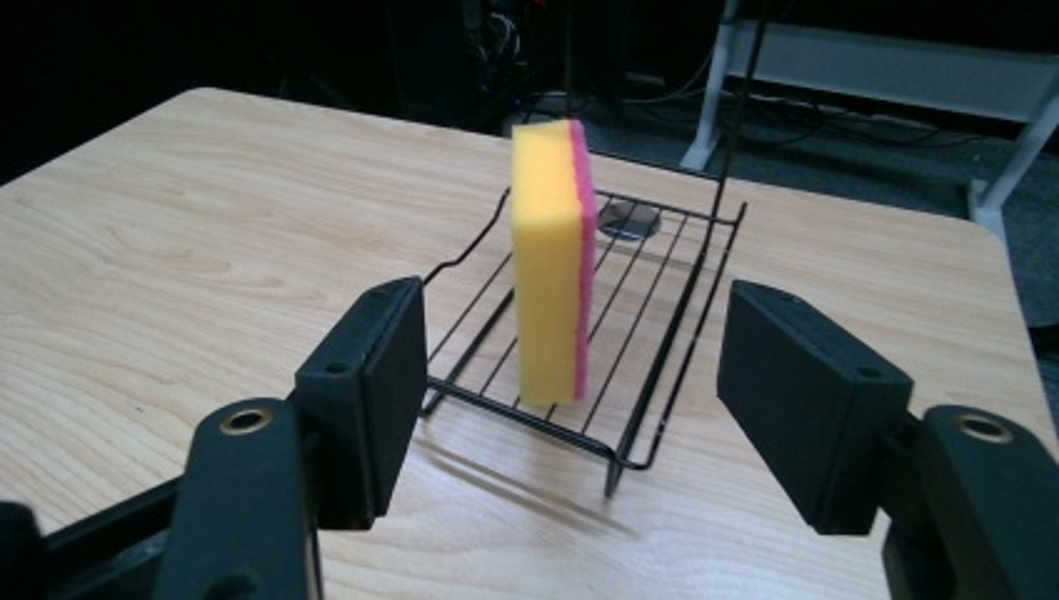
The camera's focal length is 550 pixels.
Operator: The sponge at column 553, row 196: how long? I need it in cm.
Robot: 12.4 centimetres
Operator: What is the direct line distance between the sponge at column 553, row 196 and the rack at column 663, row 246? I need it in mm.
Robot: 219 millimetres
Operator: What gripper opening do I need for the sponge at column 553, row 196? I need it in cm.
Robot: 2.8 centimetres
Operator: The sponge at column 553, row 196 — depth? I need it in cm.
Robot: 19.2 centimetres
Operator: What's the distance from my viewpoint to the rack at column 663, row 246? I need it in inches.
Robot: 15.4 inches
